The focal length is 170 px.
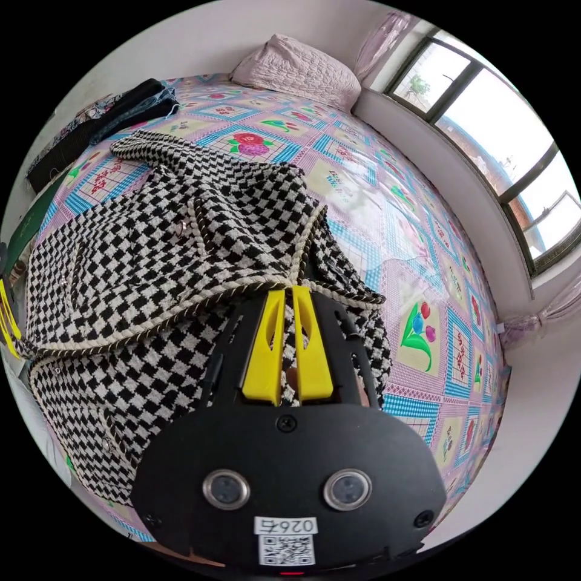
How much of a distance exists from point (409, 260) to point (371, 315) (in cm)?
27.1

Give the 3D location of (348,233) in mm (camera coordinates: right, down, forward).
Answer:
(119, -127, 332)

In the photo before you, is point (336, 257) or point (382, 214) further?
point (382, 214)

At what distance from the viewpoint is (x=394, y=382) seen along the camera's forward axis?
0.810ft

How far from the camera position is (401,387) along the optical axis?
0.249 metres

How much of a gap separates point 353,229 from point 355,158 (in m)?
0.448

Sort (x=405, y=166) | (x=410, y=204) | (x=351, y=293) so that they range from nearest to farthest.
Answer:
(x=351, y=293)
(x=410, y=204)
(x=405, y=166)

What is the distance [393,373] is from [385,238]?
31.0cm

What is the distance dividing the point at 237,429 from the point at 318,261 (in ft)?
0.833

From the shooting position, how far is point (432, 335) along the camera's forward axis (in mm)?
320

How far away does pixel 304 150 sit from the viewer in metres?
0.414

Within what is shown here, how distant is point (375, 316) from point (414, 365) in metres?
0.164

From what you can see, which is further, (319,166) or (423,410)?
(319,166)

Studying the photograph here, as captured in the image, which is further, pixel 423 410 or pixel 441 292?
pixel 441 292

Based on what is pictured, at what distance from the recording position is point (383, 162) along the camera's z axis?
635 mm

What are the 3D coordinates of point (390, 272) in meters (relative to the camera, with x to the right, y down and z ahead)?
(0.217, -0.048, 0.334)

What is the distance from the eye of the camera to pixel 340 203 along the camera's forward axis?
0.363 meters

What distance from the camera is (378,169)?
556 millimetres

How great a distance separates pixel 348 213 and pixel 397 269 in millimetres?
172

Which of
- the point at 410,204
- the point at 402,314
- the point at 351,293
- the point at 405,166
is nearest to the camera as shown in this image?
the point at 351,293

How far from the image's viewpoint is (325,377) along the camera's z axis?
0.213 ft

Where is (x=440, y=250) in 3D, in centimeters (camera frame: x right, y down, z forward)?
(57.3, -16.8, 49.3)

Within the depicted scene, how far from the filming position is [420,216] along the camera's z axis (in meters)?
0.531
